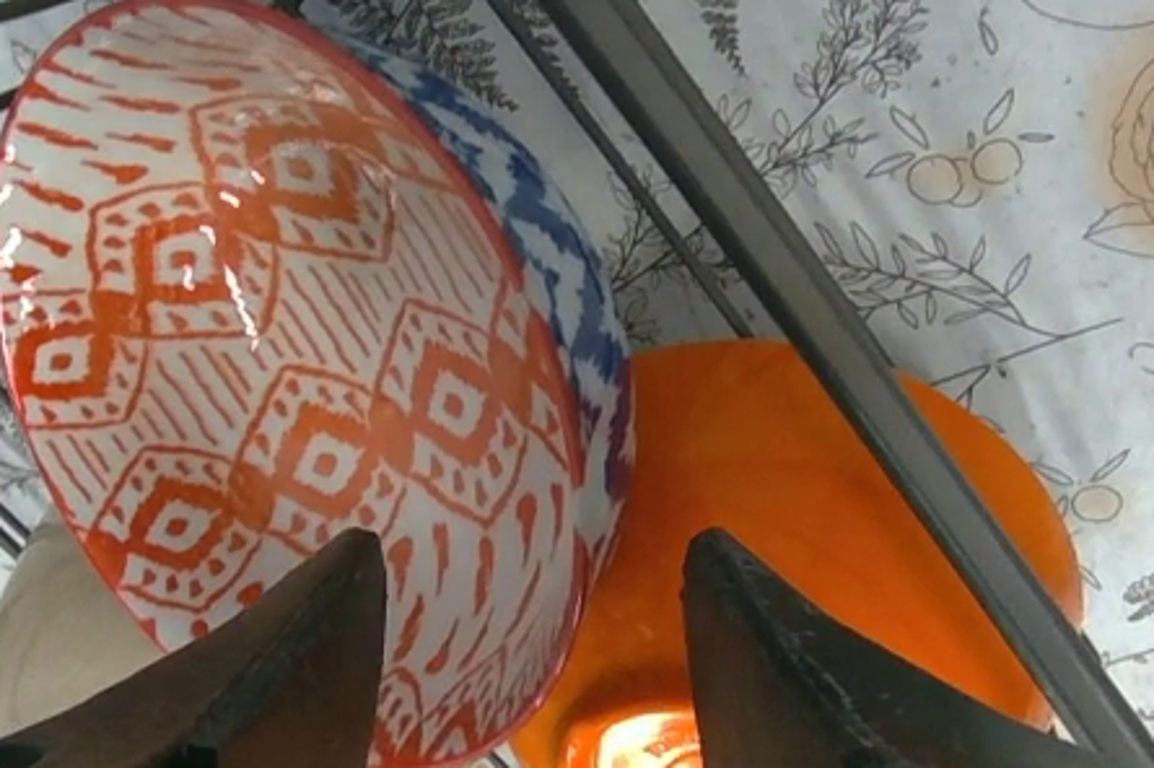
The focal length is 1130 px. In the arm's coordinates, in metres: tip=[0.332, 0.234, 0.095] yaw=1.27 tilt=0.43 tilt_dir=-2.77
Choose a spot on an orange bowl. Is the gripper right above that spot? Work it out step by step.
Orange bowl: pixel (753, 463)
Going straight down, the gripper lands at: (547, 525)
Offset right in the image ≈ 0.025 m
Offset up in the image ≈ -0.006 m (measured parallel to the ground, though from here the point appears above the landing spot)
Image right, in the arm's axes = (cos(yaw), sin(yaw)) = (cos(1.27), sin(1.27)) = (0.296, 0.955)
Image up, in the arm's axes = (-sin(yaw), cos(yaw)) = (-0.955, 0.296)
Move = offset right × image right + offset up × image up = 0.025 × (0.296, 0.955) + (-0.006) × (-0.955, 0.296) = (0.013, 0.022) m
Target = tip + move = (0.332, 0.234) + (0.013, 0.022) = (0.345, 0.256) m
Length of the move = √(0.013² + 0.022²) = 0.026 m
Lined up (within 0.02 m)? 0.026 ≥ 0.02, so no
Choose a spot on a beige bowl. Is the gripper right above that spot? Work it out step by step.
Beige bowl: pixel (66, 644)
Going straight down, the gripper lands at: (547, 525)
Offset right in the image ≈ -0.099 m
Offset up in the image ≈ -0.054 m
Image right, in the arm's axes = (cos(yaw), sin(yaw)) = (cos(1.27), sin(1.27)) = (0.296, 0.955)
Image up, in the arm's axes = (-sin(yaw), cos(yaw)) = (-0.955, 0.296)
Move = offset right × image right + offset up × image up = -0.099 × (0.296, 0.955) + (-0.054) × (-0.955, 0.296) = (0.022, -0.111) m
Target = tip + move = (0.332, 0.234) + (0.022, -0.111) = (0.354, 0.123) m
Length of the move = √(0.022² + (-0.111)²) = 0.113 m
Lined up (within 0.02 m)? 0.113 ≥ 0.02, so no
